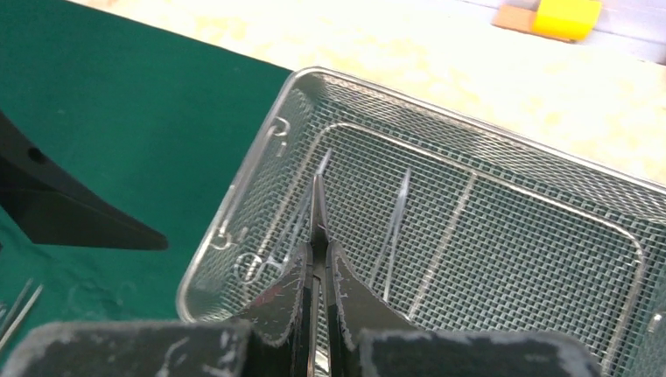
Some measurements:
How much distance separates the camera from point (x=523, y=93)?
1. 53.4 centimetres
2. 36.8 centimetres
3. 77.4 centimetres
2
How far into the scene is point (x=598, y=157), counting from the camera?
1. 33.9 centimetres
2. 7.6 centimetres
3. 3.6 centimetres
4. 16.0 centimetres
1
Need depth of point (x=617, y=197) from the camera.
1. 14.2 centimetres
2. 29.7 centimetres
2
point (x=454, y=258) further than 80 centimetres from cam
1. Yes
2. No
2
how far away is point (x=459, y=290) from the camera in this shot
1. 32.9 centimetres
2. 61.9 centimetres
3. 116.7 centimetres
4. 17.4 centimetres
1
